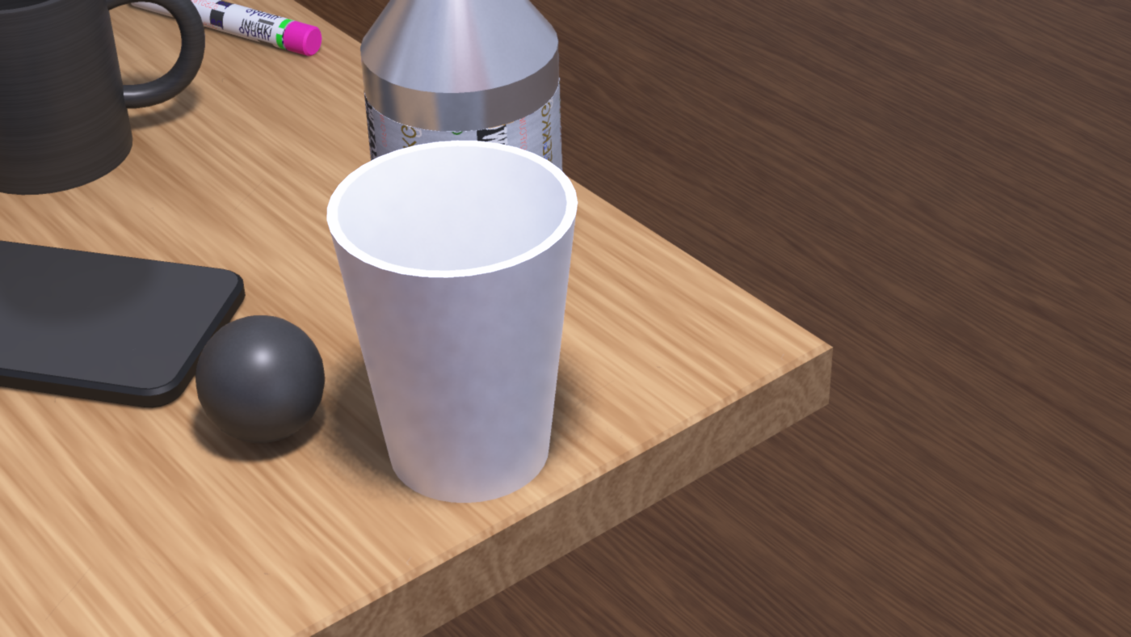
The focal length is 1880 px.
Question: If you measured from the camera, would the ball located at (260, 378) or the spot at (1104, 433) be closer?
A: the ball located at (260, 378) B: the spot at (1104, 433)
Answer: A

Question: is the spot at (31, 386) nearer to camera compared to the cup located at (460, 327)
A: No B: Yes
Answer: A

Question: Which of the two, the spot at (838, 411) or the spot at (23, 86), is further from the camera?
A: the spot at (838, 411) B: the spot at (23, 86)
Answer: A

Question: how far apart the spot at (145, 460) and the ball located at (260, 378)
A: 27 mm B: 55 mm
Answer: B

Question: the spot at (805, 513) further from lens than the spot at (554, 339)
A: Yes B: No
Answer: A

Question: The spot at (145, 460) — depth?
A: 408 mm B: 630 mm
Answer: B

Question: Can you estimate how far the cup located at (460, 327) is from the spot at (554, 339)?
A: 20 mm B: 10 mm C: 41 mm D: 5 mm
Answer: C

